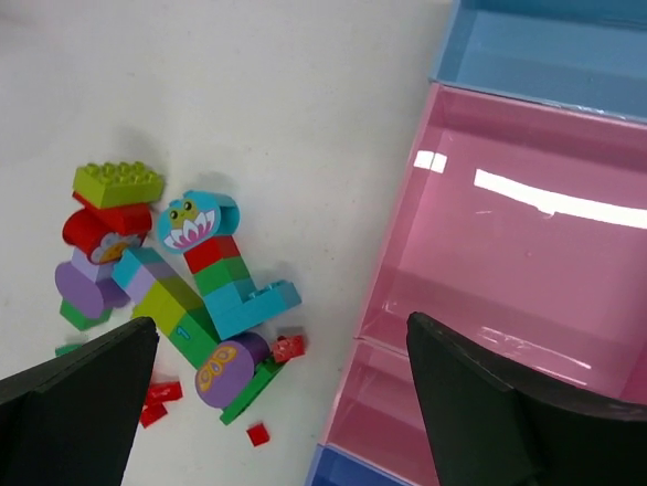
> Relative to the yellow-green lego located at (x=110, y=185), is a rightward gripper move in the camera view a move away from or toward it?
Away from
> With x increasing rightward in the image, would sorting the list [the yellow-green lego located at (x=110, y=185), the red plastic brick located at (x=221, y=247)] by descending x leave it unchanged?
No
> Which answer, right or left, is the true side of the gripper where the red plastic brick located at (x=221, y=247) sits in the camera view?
Left
